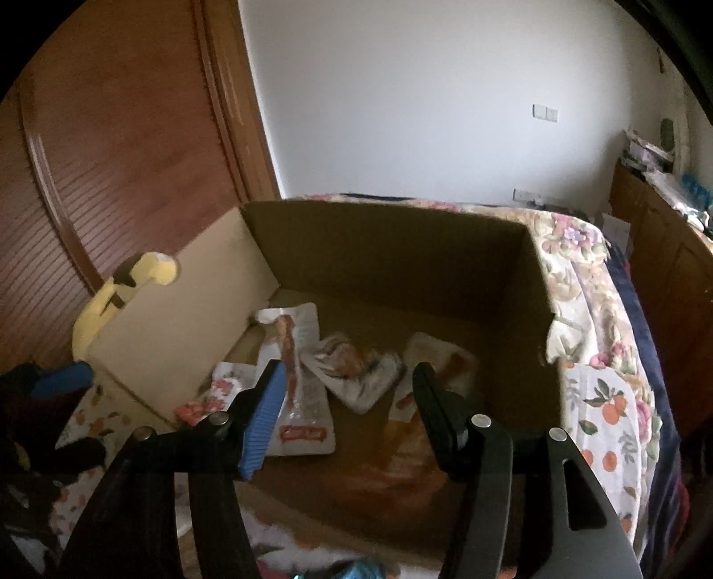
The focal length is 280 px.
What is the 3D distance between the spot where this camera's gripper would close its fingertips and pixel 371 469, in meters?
0.11

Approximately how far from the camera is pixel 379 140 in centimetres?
161.9

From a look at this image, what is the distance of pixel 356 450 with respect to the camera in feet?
0.64

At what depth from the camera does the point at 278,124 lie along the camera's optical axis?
67.95 inches

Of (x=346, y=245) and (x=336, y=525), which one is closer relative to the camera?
(x=336, y=525)

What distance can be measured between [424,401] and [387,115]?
1839 millimetres

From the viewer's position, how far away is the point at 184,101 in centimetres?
63.8

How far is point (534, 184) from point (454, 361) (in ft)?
5.97

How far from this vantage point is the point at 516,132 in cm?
124.1

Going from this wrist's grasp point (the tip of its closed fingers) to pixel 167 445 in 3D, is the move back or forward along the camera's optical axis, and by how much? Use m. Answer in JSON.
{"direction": "back", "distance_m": 0.070}

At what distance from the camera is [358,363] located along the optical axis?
0.816ft

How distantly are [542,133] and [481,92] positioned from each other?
46.2cm

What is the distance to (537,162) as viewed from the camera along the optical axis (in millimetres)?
1306

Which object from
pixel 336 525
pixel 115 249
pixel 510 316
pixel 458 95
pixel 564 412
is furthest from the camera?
pixel 458 95

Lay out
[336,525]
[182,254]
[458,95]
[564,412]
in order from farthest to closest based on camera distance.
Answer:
[458,95] > [182,254] > [336,525] > [564,412]

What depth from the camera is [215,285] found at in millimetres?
270

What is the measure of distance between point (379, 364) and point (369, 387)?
0.02m

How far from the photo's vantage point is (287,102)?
157.9 cm

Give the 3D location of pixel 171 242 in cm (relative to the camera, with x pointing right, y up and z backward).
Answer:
(-58.4, 17.4, -75.7)

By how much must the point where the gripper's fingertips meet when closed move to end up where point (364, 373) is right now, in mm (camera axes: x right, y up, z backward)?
(13, -35, -113)

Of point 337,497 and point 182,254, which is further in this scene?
point 182,254

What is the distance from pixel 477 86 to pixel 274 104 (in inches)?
55.31

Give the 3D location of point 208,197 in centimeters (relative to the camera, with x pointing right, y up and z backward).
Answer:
(-51.8, 35.9, -87.4)

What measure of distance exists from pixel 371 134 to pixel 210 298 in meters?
1.74

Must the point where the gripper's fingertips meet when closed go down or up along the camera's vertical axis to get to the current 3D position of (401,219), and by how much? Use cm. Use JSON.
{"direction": "up", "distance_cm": 10.3}

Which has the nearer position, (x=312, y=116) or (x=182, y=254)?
(x=182, y=254)

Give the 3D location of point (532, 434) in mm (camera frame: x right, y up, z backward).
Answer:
(59, -45, -65)
